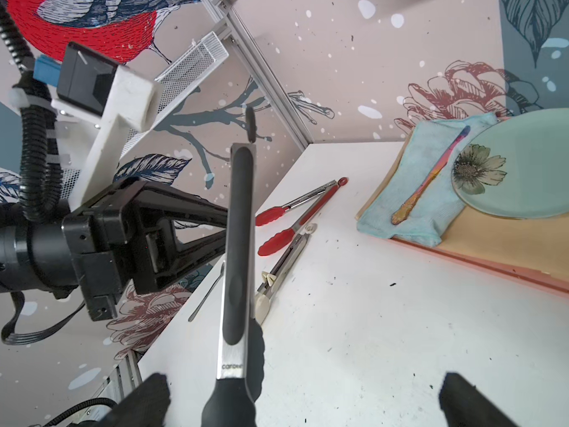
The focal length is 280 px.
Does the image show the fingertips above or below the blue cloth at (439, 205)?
below
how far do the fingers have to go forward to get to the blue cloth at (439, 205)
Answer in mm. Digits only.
342
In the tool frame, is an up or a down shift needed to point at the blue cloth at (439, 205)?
down
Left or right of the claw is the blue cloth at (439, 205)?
right
